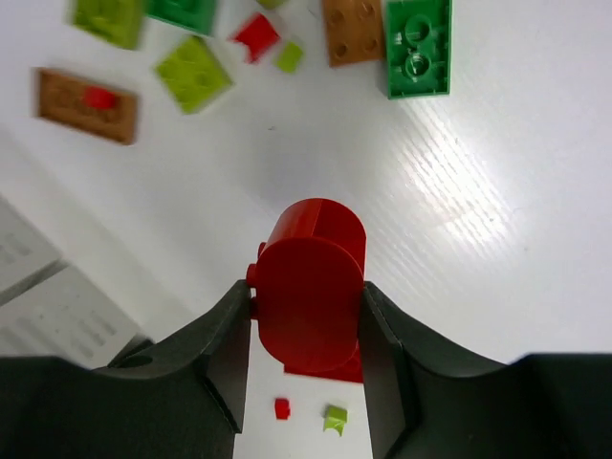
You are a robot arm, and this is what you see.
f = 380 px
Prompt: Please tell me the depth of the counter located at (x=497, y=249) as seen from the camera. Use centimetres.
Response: about 24.3 centimetres

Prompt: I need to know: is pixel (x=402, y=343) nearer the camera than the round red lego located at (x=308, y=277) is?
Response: yep

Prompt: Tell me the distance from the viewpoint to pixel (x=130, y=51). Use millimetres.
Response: about 231 millimetres

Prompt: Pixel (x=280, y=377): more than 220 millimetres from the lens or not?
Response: yep

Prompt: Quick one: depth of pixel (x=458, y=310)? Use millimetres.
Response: about 261 millimetres

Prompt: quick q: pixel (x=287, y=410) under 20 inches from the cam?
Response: yep

